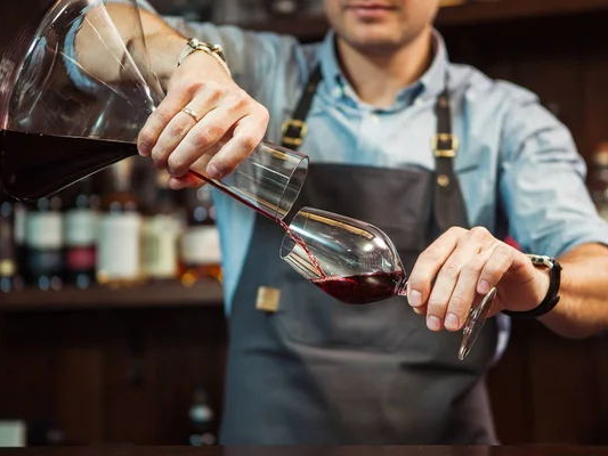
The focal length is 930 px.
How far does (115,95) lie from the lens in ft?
3.40

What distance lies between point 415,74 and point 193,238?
0.70 meters

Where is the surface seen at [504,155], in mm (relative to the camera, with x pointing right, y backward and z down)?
(328, -1515, -118)

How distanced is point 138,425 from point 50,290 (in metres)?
0.44

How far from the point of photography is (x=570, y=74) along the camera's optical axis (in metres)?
2.12

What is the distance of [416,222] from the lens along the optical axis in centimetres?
150

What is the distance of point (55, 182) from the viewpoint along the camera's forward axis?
3.36 ft

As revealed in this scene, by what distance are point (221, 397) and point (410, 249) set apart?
0.97m

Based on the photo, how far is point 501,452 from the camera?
86 cm

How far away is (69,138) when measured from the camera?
102cm

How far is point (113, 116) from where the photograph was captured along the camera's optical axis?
1.04m

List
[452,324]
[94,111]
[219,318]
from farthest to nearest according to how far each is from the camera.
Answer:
[219,318]
[94,111]
[452,324]

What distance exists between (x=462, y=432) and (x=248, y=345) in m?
0.37

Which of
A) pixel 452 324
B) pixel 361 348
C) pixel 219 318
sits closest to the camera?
pixel 452 324

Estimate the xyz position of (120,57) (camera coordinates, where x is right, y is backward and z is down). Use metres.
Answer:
(-0.20, -1.04, -0.19)

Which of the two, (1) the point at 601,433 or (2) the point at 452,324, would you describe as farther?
(1) the point at 601,433

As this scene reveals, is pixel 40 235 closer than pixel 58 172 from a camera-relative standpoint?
No

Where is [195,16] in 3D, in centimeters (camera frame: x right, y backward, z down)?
(-26, -219, -50)

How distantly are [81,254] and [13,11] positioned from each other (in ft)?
2.28

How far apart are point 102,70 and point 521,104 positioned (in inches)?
30.9

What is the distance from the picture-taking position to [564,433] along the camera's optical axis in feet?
6.77

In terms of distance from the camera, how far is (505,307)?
1.07 meters
